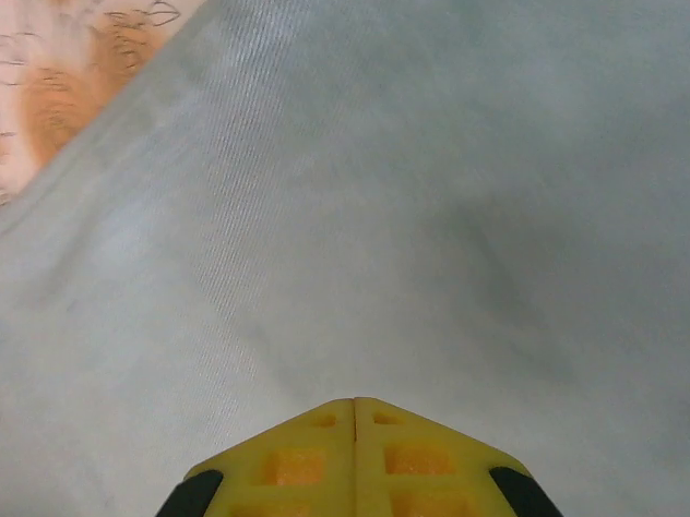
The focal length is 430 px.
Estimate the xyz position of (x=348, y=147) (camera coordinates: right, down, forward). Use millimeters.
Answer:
(1, -31, 121)

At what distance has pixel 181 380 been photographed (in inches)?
7.05

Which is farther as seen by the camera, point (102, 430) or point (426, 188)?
point (102, 430)

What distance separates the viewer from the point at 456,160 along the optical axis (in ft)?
0.367

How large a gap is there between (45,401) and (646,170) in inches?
10.98

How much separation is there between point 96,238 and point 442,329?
13.9cm

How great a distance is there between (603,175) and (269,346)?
0.385 ft

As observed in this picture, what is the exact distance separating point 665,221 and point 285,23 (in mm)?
109

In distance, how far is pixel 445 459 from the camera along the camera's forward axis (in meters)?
0.068

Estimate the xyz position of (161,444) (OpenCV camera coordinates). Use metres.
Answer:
(-0.086, 0.087, 0.199)

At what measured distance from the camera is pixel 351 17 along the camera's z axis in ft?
0.360

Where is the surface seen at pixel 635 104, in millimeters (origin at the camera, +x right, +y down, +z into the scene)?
(65, -35, 94)

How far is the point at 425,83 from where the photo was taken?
0.108m

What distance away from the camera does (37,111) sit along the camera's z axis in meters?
0.160

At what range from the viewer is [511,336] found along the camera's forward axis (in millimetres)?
122

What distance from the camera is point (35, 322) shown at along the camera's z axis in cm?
20.4

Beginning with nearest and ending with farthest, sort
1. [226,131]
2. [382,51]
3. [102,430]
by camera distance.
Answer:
1. [382,51]
2. [226,131]
3. [102,430]

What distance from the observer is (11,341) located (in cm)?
21.7

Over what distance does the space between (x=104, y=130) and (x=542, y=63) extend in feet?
0.466

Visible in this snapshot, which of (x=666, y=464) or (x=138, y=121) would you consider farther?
(x=138, y=121)

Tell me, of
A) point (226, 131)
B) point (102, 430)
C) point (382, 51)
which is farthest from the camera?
point (102, 430)

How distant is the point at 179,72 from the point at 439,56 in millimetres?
81

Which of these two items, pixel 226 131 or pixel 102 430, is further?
pixel 102 430
